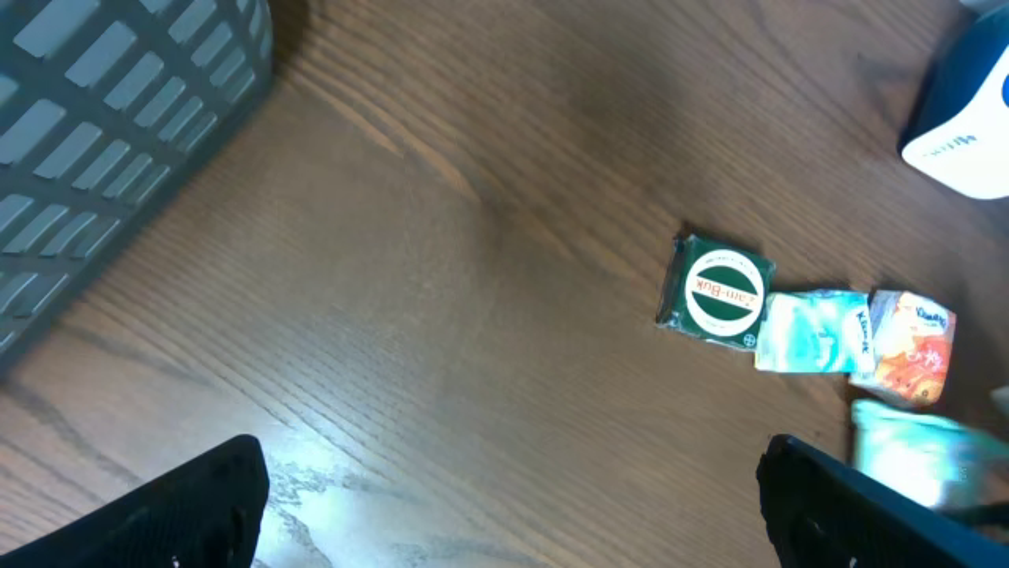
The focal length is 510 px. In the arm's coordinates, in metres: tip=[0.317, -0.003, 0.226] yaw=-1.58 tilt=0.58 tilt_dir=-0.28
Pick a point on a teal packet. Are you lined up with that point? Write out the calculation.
Teal packet: pixel (814, 340)
Where the gripper would land: (441, 374)
Error right in the picture ~ 0.239 m
Error up in the picture ~ 0.025 m
Picture right, in the arm's axes = (cos(yaw), sin(yaw)) = (cos(-1.58), sin(-1.58)) = (-0.009, -1.000)
Picture up, in the arm's axes = (-sin(yaw), cos(yaw)) = (1.000, -0.009)
Move = error right * picture right + error up * picture up = 0.239 * (-0.009, -1.000) + 0.025 * (1.000, -0.009) = (0.023, -0.239) m
Target = tip + move = (0.317, -0.003) + (0.023, -0.239) = (0.340, -0.242) m
Distance to move = sqrt(0.023**2 + (-0.239)**2) = 0.240 m
Lined up (within 0.02 m)? 0.240 >= 0.02, so no
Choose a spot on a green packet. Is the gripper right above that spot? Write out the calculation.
Green packet: pixel (716, 286)
Where the gripper would land: (441, 374)
Error right in the picture ~ 0.172 m
Error up in the picture ~ 0.060 m
Picture right, in the arm's axes = (cos(yaw), sin(yaw)) = (cos(-1.58), sin(-1.58)) = (-0.009, -1.000)
Picture up, in the arm's axes = (-sin(yaw), cos(yaw)) = (1.000, -0.009)
Move = error right * picture right + error up * picture up = 0.172 * (-0.009, -1.000) + 0.060 * (1.000, -0.009) = (0.058, -0.173) m
Target = tip + move = (0.317, -0.003) + (0.058, -0.173) = (0.375, -0.176) m
Distance to move = sqrt(0.058**2 + (-0.173)**2) = 0.182 m
Lined up (within 0.02 m)? 0.182 >= 0.02, so no
